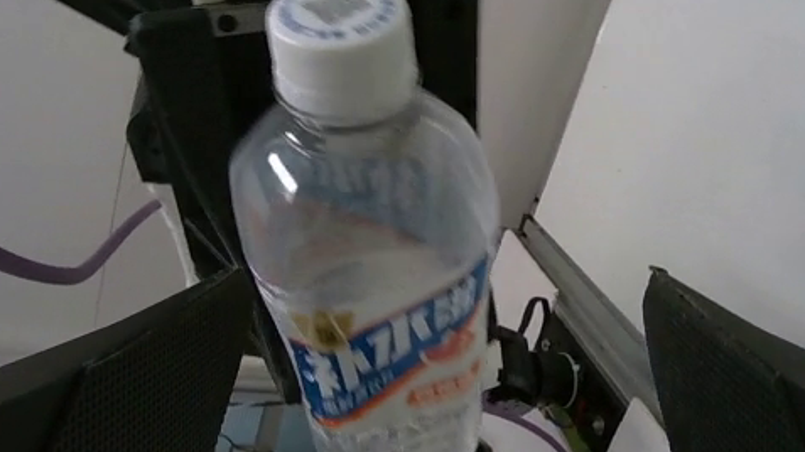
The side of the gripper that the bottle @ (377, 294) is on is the left.
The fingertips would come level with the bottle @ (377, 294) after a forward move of 0.7 centimeters.
